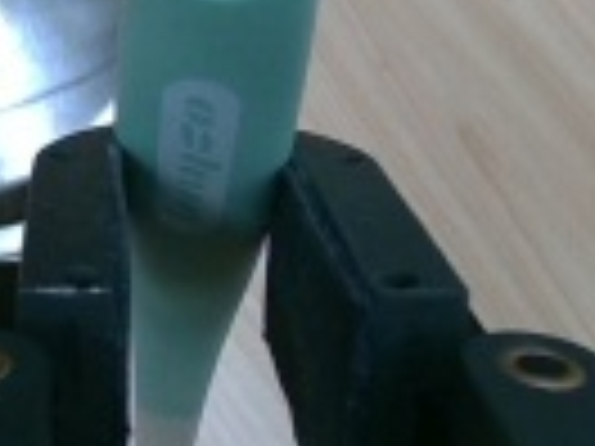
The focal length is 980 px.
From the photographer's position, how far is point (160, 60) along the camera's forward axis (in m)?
0.09

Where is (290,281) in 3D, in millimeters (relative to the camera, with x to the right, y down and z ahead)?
(-1, 6, 98)

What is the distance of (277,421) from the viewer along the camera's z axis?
0.32m

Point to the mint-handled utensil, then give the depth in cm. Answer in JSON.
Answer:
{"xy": [205, 92], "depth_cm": 9.2}

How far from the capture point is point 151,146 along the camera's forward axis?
0.326ft

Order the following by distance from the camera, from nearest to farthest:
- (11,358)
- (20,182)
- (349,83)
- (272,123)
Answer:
(11,358), (272,123), (20,182), (349,83)

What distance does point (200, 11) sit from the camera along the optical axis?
0.09 metres

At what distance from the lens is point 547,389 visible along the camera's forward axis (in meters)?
0.07

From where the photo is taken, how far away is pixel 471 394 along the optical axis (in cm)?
7.3

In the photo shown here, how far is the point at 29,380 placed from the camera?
67 mm

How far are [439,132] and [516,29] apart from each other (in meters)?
0.06

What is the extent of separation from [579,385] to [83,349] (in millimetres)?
36

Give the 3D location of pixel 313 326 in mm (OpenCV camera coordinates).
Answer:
(1, 9, 91)

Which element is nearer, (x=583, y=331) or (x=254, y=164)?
(x=254, y=164)

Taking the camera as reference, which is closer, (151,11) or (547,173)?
(151,11)

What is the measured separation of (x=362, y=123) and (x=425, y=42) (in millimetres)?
45

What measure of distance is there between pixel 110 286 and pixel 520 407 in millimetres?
30

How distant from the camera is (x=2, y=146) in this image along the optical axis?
0.32 meters
